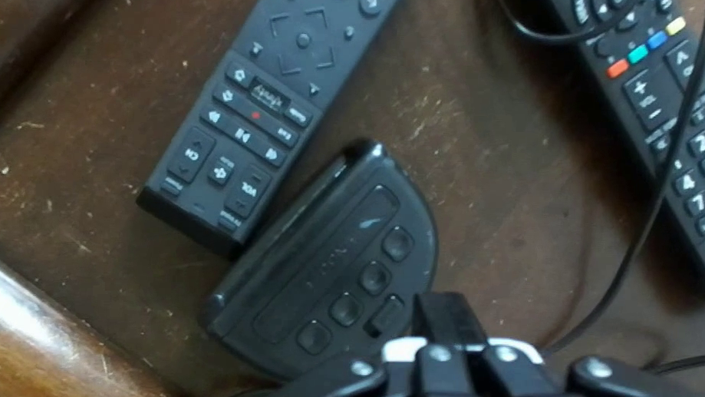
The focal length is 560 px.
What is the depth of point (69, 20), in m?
0.218
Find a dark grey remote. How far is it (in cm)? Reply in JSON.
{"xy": [311, 26], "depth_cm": 21.3}
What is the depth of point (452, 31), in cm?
24.4
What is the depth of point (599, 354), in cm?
27.0
